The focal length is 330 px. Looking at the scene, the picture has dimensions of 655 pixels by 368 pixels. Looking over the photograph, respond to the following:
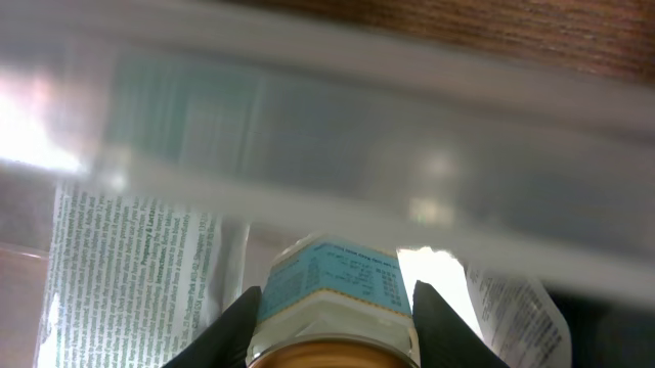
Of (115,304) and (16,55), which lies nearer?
(115,304)

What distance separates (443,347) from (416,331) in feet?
0.04

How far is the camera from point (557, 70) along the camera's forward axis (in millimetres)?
100

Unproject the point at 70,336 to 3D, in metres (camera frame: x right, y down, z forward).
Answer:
(-0.067, 0.041, 0.087)

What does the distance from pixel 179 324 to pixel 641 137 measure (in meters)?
0.16

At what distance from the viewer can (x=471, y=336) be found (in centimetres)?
6.5

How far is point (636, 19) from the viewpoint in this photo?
0.09m

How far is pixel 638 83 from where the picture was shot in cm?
9.9

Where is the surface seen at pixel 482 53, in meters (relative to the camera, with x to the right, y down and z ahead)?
(0.048, -0.039, 0.100)

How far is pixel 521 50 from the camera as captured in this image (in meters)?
0.10

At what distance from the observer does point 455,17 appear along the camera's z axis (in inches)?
3.80

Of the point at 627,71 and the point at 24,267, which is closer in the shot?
the point at 627,71

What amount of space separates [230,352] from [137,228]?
4.0 centimetres

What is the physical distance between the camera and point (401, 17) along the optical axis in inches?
3.85

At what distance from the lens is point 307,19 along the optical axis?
10.0 cm

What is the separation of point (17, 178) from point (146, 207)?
10.5cm

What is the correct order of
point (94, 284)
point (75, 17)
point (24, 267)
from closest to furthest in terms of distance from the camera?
point (94, 284) → point (75, 17) → point (24, 267)

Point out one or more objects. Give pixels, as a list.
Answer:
- small bottle [333, 292]
